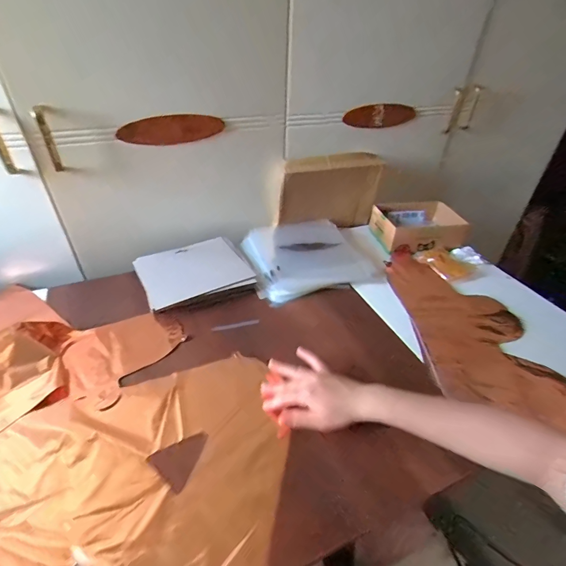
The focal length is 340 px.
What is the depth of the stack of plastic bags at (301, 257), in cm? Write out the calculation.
Endpoints: (260, 292), (375, 262)
Real size ≈ 26.4 cm
Size in the image = √((375 - 260)² + (292 - 262)²) = 119 px
Depth = focal length · real size / size in the image = 340 · 26.4 / 119 = 75.4 cm
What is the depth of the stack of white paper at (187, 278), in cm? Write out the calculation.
Endpoints: (143, 287), (247, 260)
Real size ≈ 21.5 cm
Size in the image = √((247 - 143)² + (287 - 260)²) = 107 px
Depth = focal length · real size / size in the image = 340 · 21.5 / 107 = 68.3 cm
